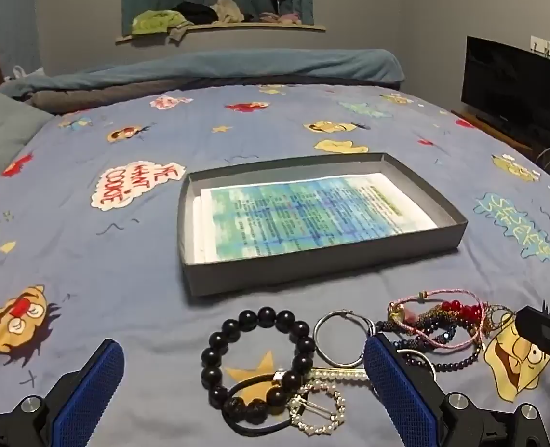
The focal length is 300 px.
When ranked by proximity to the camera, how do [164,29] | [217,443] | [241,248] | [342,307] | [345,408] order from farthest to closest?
[164,29] > [241,248] > [342,307] > [345,408] > [217,443]

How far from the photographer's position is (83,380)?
6.4 cm

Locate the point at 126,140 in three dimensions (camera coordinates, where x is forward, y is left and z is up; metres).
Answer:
(0.609, 0.336, 0.201)

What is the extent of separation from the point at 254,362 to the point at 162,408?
0.241ft

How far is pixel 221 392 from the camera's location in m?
0.167

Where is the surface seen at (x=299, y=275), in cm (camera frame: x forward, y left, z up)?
(25.3, -2.1, -4.4)

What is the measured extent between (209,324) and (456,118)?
3.419 feet

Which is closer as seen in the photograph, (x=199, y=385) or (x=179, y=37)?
(x=199, y=385)

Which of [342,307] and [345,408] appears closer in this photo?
[345,408]

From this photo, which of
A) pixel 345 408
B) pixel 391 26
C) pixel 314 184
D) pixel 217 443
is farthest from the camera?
pixel 391 26

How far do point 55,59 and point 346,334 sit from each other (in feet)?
8.675

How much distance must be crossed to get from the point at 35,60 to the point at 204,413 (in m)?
2.549

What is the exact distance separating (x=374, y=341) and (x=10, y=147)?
97.5 centimetres

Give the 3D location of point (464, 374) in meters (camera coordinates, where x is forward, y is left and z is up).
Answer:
(0.174, -0.152, -0.110)

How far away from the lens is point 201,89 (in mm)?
1063

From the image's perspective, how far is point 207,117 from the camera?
0.726 meters

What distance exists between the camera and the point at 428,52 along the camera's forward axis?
176.0cm

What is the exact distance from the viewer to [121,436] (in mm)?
137

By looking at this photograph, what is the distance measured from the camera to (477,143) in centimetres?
64.8

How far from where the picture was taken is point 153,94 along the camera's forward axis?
1.035 metres

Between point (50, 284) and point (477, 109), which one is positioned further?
point (477, 109)

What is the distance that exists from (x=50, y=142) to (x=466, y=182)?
38.79 inches

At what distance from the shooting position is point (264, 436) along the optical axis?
5.99 inches
